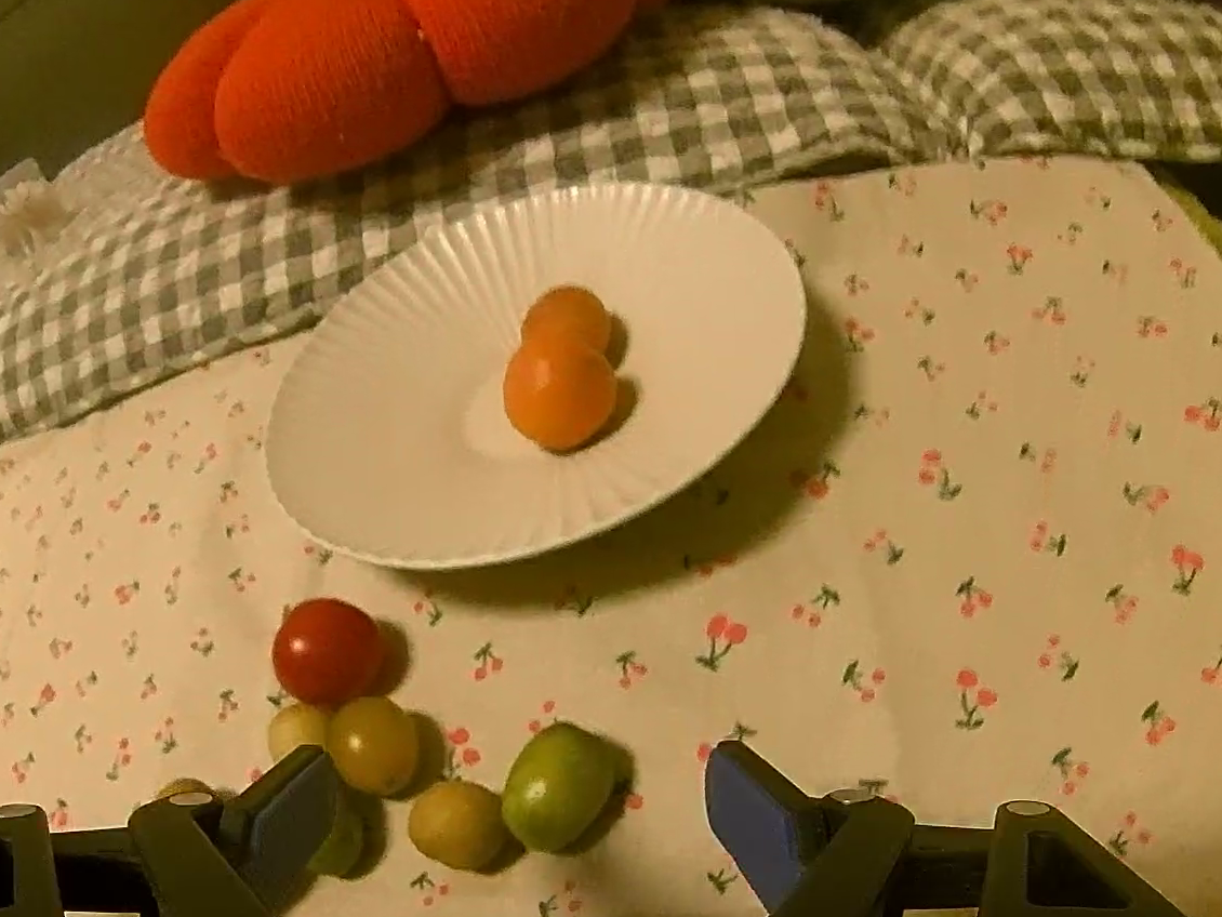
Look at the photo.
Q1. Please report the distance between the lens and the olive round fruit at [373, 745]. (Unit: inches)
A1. 9.3 in

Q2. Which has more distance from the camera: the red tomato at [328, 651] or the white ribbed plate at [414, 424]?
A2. the white ribbed plate

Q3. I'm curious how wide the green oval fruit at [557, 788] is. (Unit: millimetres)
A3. 29 mm

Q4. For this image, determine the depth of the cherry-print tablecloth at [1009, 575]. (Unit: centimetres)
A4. 21.2 cm

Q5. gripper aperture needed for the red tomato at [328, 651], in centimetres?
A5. 3.8 cm

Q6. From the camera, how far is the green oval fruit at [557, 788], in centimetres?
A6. 20.5 cm

